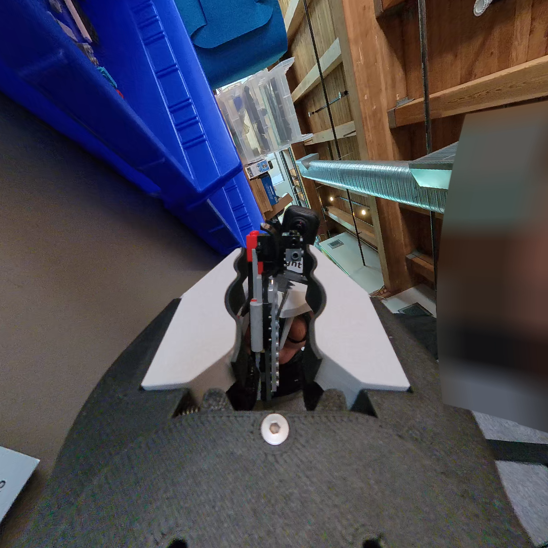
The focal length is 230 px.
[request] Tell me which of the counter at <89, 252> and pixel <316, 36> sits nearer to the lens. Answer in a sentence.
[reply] From the camera's viewpoint, the closer of the counter at <89, 252> and pixel <316, 36> is the counter at <89, 252>.
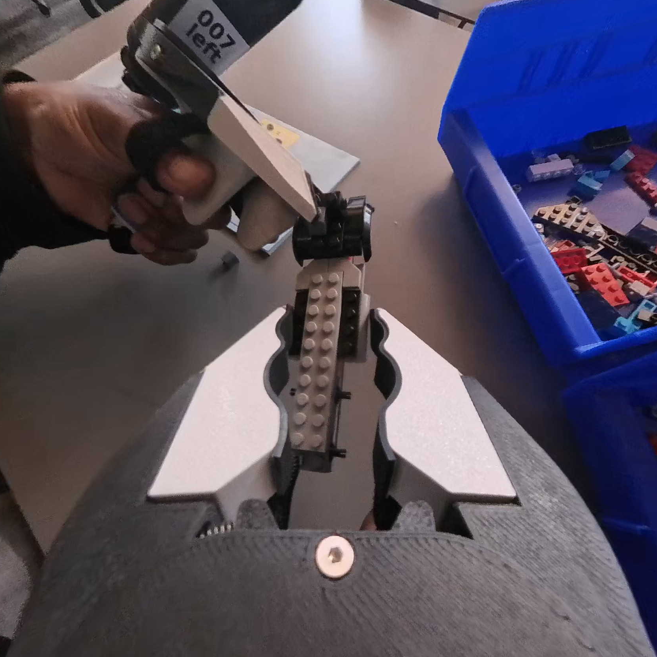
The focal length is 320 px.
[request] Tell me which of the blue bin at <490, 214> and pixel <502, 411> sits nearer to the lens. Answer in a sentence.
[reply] From the camera's viewpoint, the closer of the blue bin at <490, 214> and pixel <502, 411> is pixel <502, 411>.
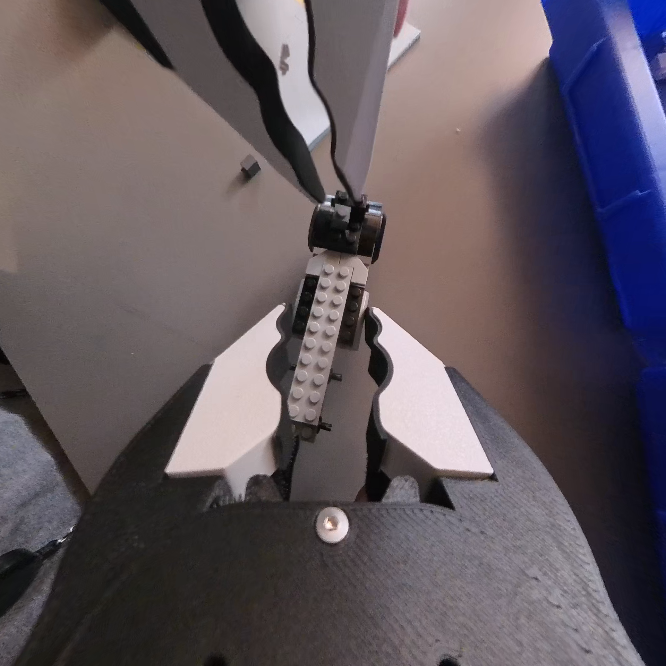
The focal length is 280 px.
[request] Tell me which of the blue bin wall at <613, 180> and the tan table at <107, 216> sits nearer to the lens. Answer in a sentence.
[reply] From the camera's viewpoint, the closer of the blue bin wall at <613, 180> and the tan table at <107, 216> is the blue bin wall.
